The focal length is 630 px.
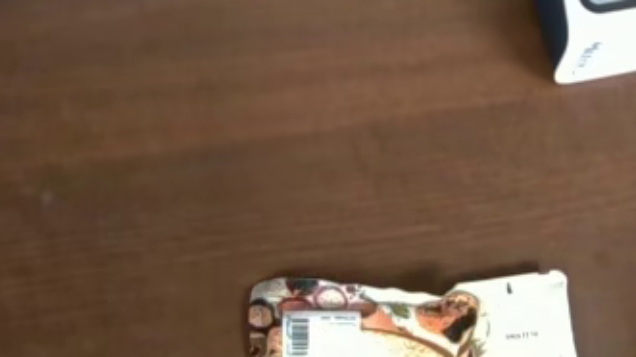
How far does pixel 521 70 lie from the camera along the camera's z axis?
1.547 feet

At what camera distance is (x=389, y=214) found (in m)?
0.440

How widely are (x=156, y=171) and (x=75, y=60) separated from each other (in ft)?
0.355

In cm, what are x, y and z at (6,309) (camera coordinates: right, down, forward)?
(-20.5, 8.7, 42.2)

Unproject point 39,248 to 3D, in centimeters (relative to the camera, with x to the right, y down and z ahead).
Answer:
(-18.8, 4.8, 43.4)

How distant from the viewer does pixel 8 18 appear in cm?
48.4

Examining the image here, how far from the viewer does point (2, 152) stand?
45.4 centimetres

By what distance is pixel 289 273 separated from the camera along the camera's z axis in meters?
0.428

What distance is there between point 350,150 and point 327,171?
2.3 centimetres

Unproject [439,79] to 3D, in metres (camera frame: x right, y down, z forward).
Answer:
(0.092, -0.075, 0.469)

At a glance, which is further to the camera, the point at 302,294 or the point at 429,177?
the point at 429,177

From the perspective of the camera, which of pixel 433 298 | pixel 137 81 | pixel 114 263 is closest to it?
pixel 433 298

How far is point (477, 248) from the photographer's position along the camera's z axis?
0.432 meters

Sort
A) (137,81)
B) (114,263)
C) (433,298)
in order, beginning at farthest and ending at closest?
(137,81) → (114,263) → (433,298)

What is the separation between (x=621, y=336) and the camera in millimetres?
414

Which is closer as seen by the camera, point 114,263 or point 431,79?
point 114,263

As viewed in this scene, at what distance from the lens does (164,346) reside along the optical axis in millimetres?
414

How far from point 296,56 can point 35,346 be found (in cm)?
26.9

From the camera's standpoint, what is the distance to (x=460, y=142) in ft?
1.491

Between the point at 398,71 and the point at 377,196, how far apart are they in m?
0.099

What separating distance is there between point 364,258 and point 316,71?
14.5 cm

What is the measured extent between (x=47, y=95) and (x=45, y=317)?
16.0cm
